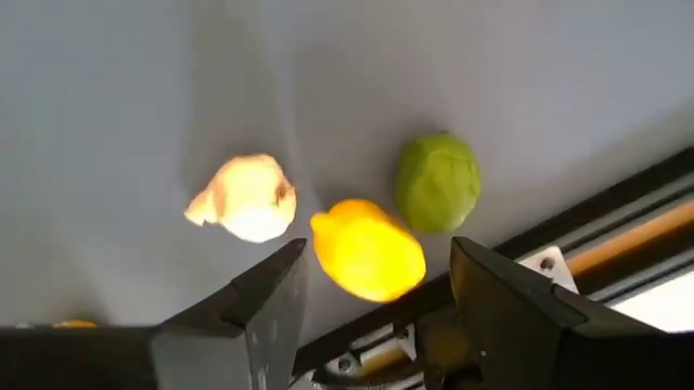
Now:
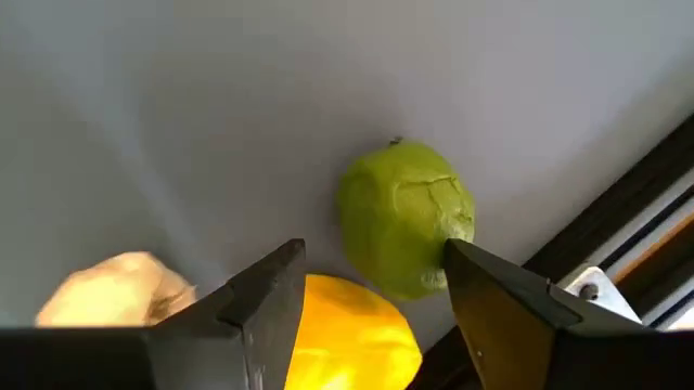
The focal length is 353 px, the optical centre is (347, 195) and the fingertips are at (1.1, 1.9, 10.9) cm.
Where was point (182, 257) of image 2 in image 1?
[291, 168]
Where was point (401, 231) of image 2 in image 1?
[428, 181]
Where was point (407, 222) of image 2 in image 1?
[433, 177]
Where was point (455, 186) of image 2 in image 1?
[470, 166]
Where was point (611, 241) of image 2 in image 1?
[579, 230]
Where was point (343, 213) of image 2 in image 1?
[399, 168]
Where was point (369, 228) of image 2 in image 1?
[410, 177]
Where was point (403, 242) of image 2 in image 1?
[428, 189]
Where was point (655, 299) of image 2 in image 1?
[603, 283]
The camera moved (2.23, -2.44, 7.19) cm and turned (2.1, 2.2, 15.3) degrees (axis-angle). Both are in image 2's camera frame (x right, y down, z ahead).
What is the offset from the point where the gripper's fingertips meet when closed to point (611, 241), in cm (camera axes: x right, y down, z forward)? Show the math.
Match in image 1: (579, 230)
Lens distortion: small
With the camera's turn undone = (579, 230) rotated by (-2.1, -2.2, -15.3) degrees = (563, 183)
Shift in y = 183 - 241 = -58 px
Pixels from centre = 183 - 195 = -12 px
Depth = (focal length × move down - pixels from centre × move ahead) / shift = (353 × (-2.44) - (-12) × 7.19) / (-58) = (-861.32 - (-86.28)) / (-58) = -775.04 / (-58) = 13.4 cm
Right of the camera ≈ 10.2 cm
Down from the camera ≈ 1.8 cm
Offset = (right, down, depth) - fingertips = (10.2, 1.8, 13.4) - (1.1, 1.9, 10.9) = (9.1, -0.1, 2.5) cm
Between the fingers? no
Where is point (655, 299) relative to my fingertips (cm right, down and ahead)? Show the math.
Match in image 1: (603, 283)
Lens distortion: small
With the camera's turn undone = (603, 283) rotated by (-2.1, -2.2, -15.3) degrees = (600, 226)
Shift in y = 226 - 299 = -73 px
Pixels from centre = 226 - 195 = 31 px
Depth = (focal length × move down - pixels from centre × move ahead) / shift = (353 × (-2.44) - 31 × 7.19) / (-73) = (-861.32 - 222.89) / (-73) = -1084.21 / (-73) = 14.9 cm
Right of the camera ≈ 13.2 cm
Down from the camera ≈ 4.4 cm
Offset = (right, down, depth) - fingertips = (13.2, 4.4, 14.9) - (1.1, 1.9, 10.9) = (12.1, 2.5, 4.0) cm
Between the fingers? no
